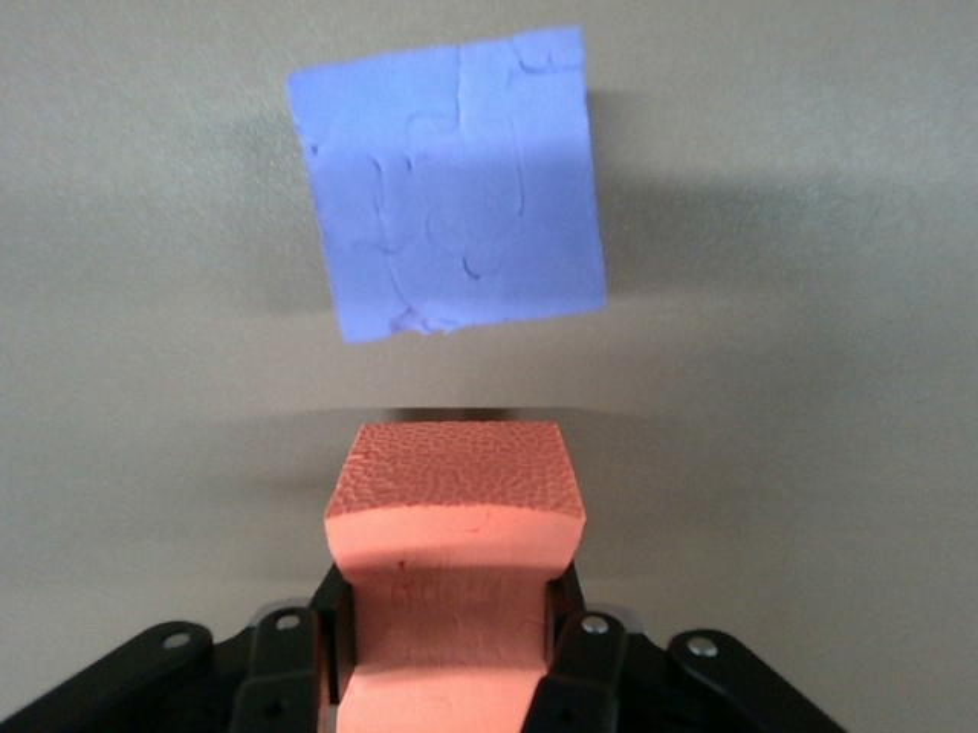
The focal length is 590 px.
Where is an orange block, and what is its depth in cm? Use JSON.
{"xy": [453, 518], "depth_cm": 13.2}
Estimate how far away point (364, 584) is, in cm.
13.5
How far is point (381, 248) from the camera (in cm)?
13.0
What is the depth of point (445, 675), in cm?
14.1
